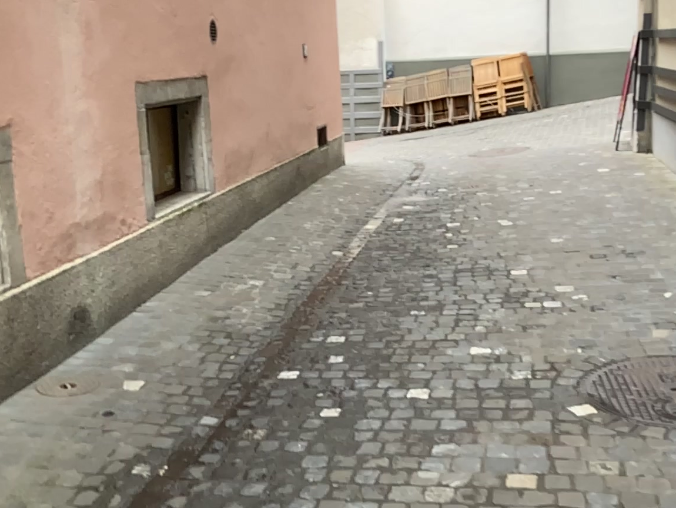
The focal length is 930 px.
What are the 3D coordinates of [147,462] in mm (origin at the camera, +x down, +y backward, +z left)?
(725, -3319, 665)

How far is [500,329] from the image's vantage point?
4410 mm

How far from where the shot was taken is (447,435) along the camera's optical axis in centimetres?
335

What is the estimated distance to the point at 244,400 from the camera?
3825mm

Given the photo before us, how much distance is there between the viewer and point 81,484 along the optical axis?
125 inches

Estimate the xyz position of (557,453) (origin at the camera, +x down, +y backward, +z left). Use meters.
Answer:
(0.66, -3.15, -0.73)

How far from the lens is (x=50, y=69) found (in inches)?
165

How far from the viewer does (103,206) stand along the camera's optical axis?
4.83m

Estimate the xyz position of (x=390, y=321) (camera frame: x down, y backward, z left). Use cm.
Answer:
(33, -466, -26)

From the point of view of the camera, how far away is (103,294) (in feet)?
15.7

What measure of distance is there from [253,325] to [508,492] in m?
2.09

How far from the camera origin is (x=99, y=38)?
188 inches

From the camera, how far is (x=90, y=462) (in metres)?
3.32
